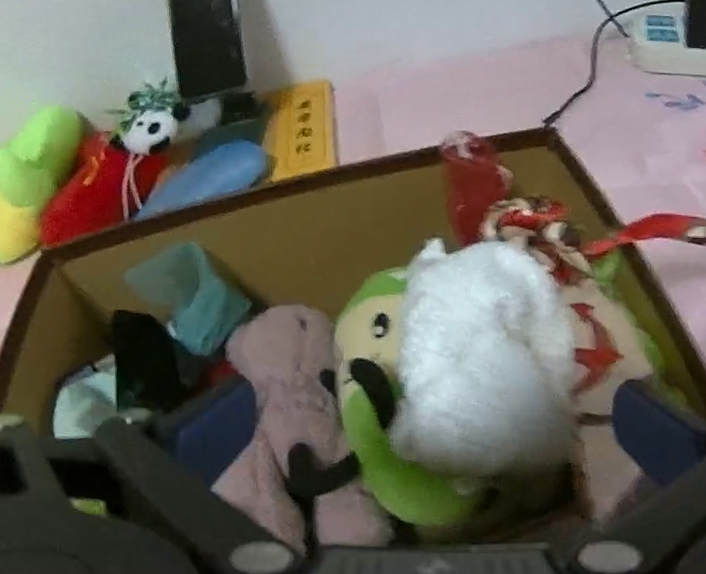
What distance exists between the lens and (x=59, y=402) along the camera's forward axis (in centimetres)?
29.3

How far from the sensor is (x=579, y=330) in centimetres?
19.1

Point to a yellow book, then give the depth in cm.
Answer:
(305,125), 56.2 cm

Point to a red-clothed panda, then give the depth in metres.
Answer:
(132, 156), 0.536 metres

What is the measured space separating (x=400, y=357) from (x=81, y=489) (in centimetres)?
13.7

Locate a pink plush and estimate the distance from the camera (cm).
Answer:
(292, 389), 30.2 cm

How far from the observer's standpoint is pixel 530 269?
218 millimetres

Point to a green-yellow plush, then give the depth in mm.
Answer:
(20,181), 484 mm

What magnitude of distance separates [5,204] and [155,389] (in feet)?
1.057

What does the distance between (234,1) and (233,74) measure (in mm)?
71

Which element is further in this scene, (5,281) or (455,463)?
(5,281)

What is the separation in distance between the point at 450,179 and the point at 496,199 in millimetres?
28

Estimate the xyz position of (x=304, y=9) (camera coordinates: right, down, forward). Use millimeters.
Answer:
(-57, -282, 563)

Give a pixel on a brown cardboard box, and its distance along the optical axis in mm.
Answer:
(292, 220), 338 mm

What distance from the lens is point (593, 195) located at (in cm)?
26.9

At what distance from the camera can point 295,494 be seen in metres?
0.271

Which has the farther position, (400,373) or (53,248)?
(53,248)

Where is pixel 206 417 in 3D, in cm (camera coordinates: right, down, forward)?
(-3.1, 2.7, 11.9)

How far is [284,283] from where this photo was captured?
1.200 ft

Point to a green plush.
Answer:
[420,476]

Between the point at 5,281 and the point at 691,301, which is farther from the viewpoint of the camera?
the point at 5,281

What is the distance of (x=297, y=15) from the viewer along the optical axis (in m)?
0.568

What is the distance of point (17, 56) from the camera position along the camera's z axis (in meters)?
0.555
